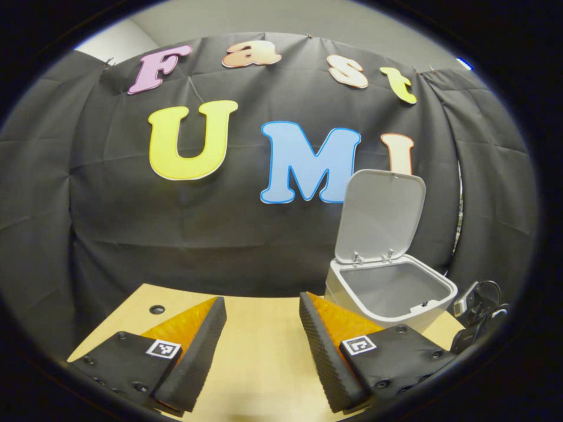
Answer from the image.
Prompt: What's the 3D distance point column 370, row 196 to point column 262, row 77? Report lengths in centimeters. Format: JSON
Response: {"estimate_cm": 68.2}

Prompt: Along the viewing direction, how far away is point column 261, row 78? Report lengths in centimeters. Format: JSON
Response: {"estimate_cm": 58.8}

Prompt: How much distance separates the camera from point column 166, row 205? Report lengths in centimeters. Format: JSON
Response: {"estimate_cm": 58.7}

Prompt: quick check: point column 222, row 104 or point column 370, row 196 closer to cam? Format: JSON
Response: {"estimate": "point column 370, row 196"}

Prompt: What's the spatial distance between point column 222, row 104 and point column 176, row 101? Report lengths in centimeters. Format: JSON
Response: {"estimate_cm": 19.9}

